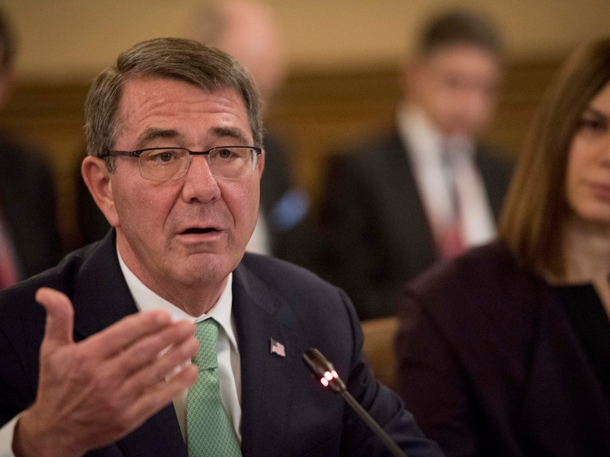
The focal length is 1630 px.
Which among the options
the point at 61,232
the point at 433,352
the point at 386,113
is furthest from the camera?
the point at 386,113

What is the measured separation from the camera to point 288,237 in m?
7.95

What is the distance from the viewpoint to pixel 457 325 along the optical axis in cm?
450

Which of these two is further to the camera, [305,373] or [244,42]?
[244,42]

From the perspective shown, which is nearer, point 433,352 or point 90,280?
point 90,280

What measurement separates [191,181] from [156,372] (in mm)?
694

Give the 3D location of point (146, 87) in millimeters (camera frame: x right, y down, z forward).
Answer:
(-313, -279, 3233)

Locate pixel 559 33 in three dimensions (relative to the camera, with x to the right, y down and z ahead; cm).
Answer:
(167, -128, 1072)

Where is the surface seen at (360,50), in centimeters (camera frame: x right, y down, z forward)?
(36, -115, 1048)

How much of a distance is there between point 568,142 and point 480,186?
3.67 meters

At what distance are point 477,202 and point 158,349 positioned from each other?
588 centimetres

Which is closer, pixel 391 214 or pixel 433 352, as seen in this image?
pixel 433 352

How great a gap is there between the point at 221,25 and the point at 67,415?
565cm

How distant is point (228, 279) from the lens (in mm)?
3616

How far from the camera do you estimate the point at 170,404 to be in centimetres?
317

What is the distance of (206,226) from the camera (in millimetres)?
3203

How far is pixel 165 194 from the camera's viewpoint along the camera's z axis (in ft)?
10.6

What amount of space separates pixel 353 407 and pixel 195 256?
1.41ft

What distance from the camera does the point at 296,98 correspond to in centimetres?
1042

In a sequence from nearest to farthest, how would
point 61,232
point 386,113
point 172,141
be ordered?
point 172,141
point 61,232
point 386,113

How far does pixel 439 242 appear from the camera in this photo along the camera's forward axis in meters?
7.94

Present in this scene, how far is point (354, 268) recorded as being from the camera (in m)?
7.72

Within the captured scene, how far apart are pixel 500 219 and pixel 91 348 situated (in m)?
2.74
